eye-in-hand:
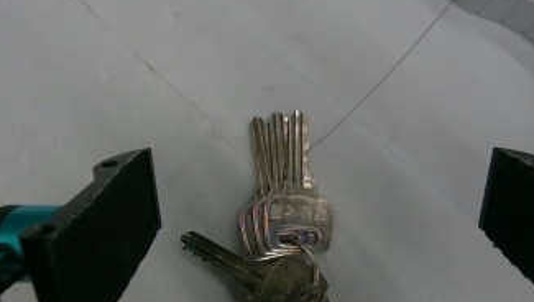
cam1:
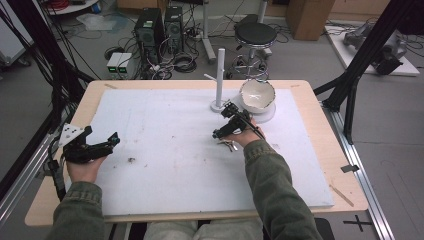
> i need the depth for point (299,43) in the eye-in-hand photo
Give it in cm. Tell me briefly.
Point (299,43) in the eye-in-hand photo sits about 14.3 centimeters away.
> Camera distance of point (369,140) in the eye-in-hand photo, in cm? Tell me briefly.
13.2 centimeters.
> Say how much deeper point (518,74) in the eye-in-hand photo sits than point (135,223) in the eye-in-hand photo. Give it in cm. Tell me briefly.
Just about 4.7 centimeters.
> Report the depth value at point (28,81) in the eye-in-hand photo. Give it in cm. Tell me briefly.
Approximately 14.7 centimeters.
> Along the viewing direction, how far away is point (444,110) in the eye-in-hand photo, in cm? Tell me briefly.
About 13.2 centimeters.
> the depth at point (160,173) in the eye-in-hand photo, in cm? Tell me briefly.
Maybe 13.5 centimeters.
